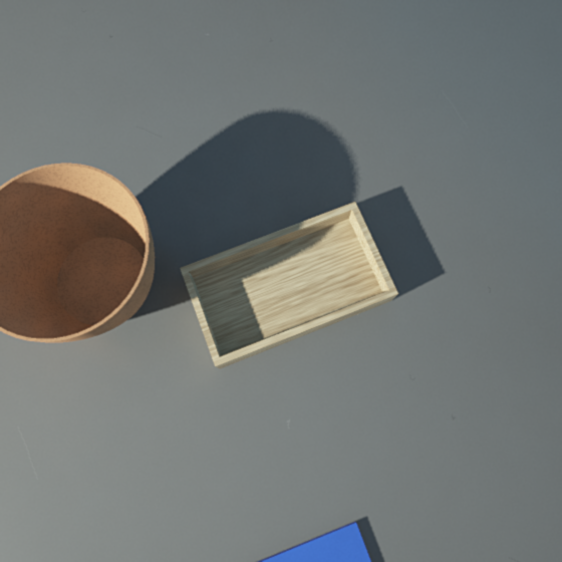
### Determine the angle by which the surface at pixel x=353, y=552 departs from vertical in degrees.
90°

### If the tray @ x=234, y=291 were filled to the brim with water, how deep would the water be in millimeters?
15 millimeters

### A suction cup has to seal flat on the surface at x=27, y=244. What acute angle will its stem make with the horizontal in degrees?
17°

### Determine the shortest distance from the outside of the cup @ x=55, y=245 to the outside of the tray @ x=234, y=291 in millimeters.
14 millimeters

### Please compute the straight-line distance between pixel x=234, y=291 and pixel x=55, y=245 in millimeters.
109 millimeters

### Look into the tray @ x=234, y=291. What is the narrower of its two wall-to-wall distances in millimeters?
52 millimeters

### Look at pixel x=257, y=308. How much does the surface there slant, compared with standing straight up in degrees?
90°

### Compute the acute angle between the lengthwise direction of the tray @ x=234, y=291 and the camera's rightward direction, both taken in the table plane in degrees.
22°

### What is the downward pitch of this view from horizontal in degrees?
76°

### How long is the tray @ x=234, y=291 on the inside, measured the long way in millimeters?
102 millimeters

